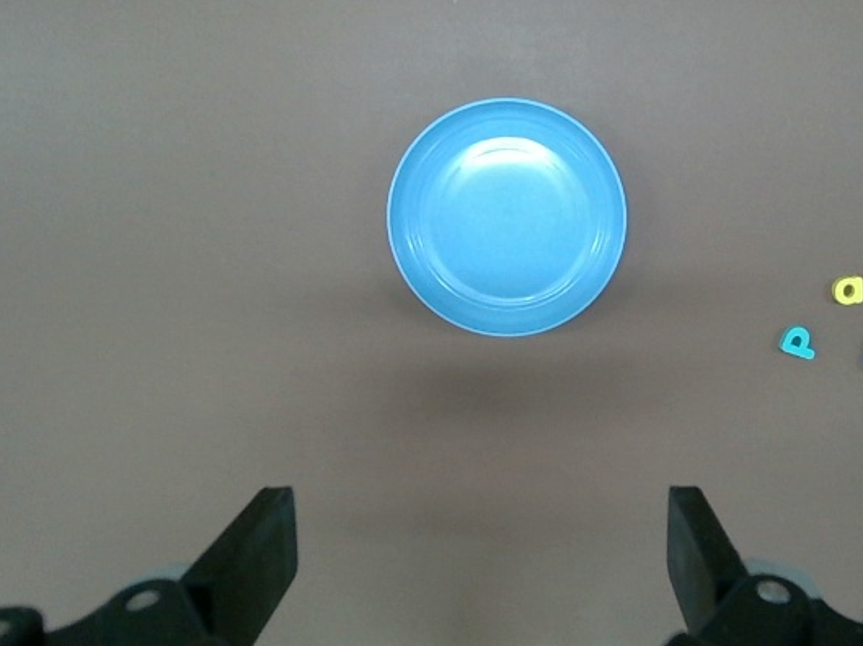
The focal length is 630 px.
- How far off are the gripper fingertips from the blue plate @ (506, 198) (m)? A rough figure will do.
- 0.39m.
